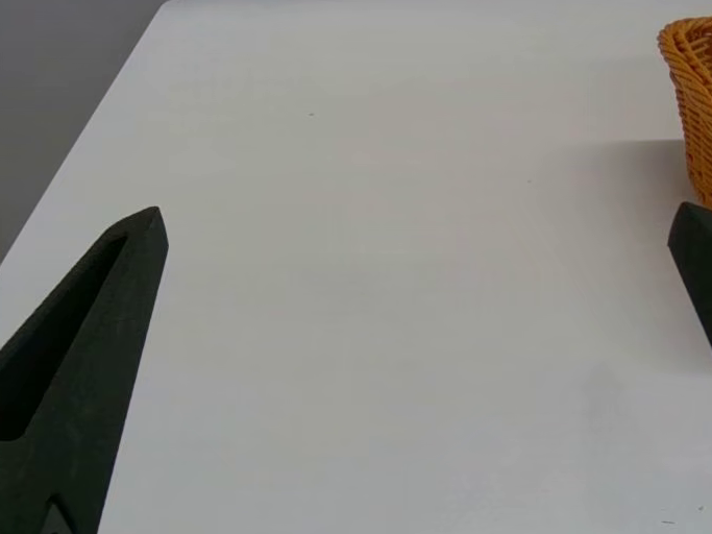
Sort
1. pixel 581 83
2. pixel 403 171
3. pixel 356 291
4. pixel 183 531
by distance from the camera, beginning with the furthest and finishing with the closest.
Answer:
pixel 581 83, pixel 403 171, pixel 356 291, pixel 183 531

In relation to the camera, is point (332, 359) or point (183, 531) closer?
point (183, 531)

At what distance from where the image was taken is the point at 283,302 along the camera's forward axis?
0.38m

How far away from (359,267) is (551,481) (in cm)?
16.3

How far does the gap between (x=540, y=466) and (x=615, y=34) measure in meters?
0.44

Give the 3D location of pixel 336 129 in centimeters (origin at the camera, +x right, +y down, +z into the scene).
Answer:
(-1.4, -10.2, 50.0)

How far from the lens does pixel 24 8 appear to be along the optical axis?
72.6 centimetres

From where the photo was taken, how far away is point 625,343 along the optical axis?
34.6 cm

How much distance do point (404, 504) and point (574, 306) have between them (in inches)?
5.86

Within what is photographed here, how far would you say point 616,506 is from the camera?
28.4cm

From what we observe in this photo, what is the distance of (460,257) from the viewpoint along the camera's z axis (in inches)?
15.68

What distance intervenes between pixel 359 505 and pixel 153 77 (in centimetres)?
41.9

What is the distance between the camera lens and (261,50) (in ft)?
1.96

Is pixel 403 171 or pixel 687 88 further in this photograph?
pixel 403 171

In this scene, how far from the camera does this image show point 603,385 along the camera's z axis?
32.8 centimetres

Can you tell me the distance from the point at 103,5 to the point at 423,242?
0.51 meters

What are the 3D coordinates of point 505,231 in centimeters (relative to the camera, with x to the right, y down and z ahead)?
(9.2, -2.2, 41.2)

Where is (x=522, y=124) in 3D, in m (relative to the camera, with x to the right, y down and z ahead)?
(0.124, -0.106, 0.494)

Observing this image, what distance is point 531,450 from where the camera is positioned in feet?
1.00

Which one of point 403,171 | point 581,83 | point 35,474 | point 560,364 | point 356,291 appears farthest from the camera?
point 581,83

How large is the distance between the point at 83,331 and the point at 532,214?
0.37m

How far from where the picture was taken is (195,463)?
0.31 m

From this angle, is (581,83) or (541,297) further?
(581,83)
